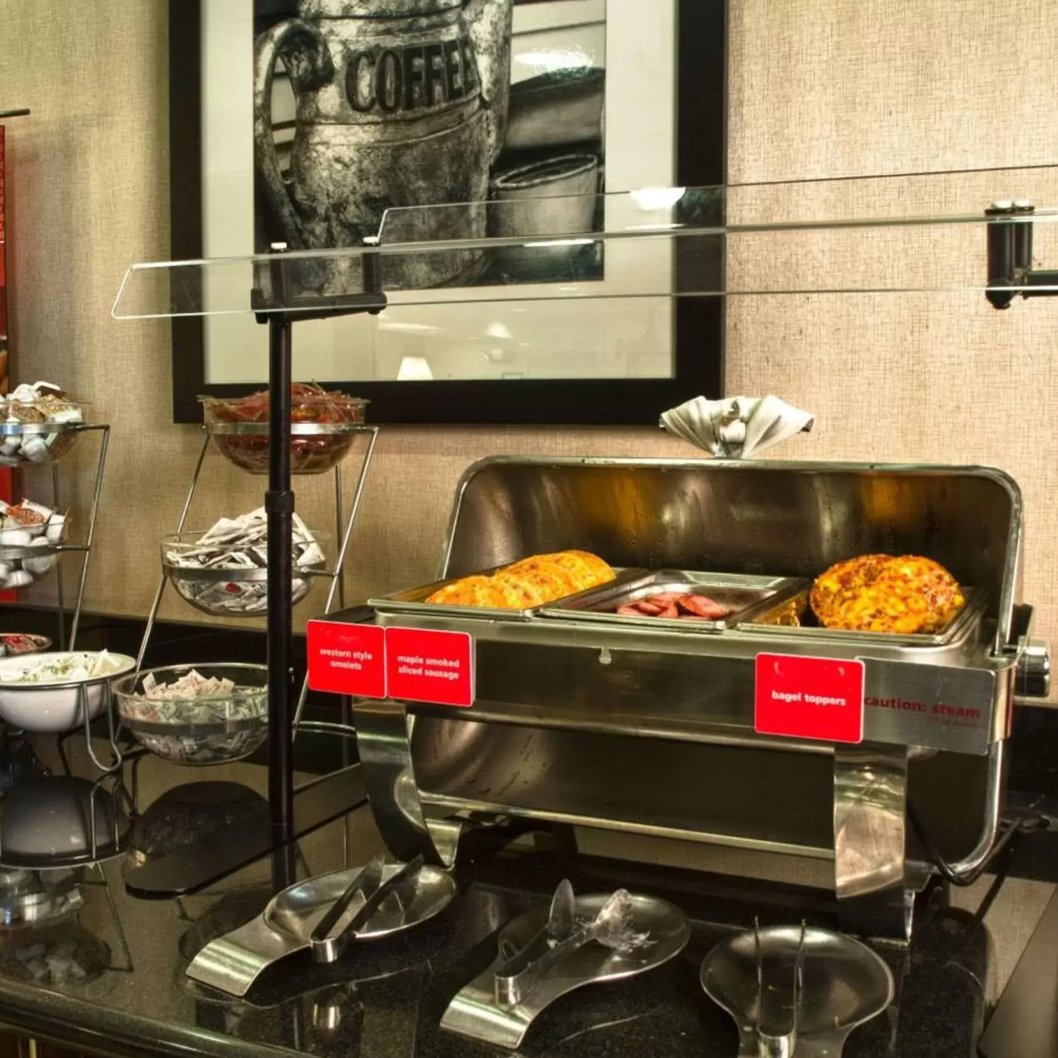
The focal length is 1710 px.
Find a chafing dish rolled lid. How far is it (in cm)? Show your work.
Location: (740, 515)
Edge pixels: (458, 504), (1022, 525)
Size in pixels = sqrt((1022 - 458)**2 + (525 - 504)**2) = 564 px
True size ~ 54.5 cm
Depth = focal length * true size / size in pixels = 1710 * 54.5 / 564 = 165.2 cm
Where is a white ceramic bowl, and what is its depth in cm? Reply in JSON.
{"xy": [52, 693], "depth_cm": 181.8}
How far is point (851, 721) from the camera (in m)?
1.246
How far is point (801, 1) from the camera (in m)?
1.787
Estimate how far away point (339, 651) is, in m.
1.407
